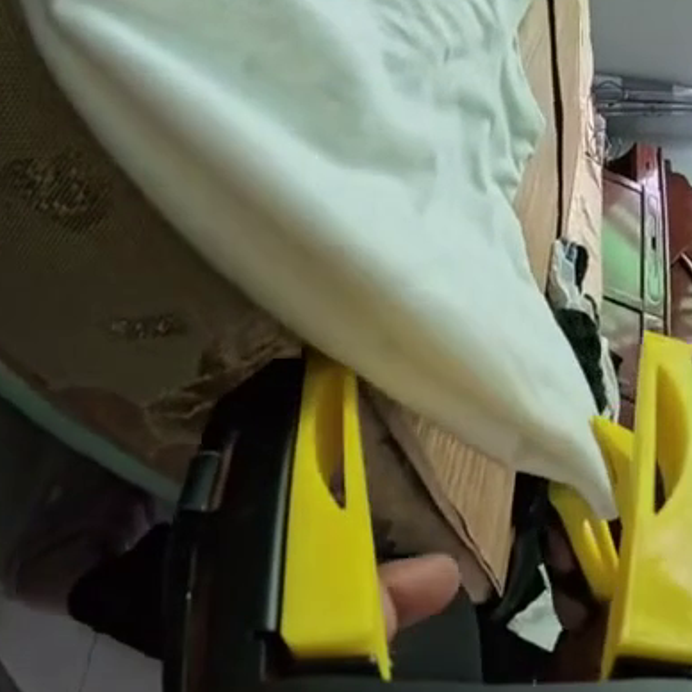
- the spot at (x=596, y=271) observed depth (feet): 9.0
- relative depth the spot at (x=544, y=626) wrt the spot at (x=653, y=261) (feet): -5.0
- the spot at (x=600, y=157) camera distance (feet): 11.0
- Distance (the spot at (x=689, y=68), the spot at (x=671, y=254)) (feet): 6.5
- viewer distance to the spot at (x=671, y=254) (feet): 10.6
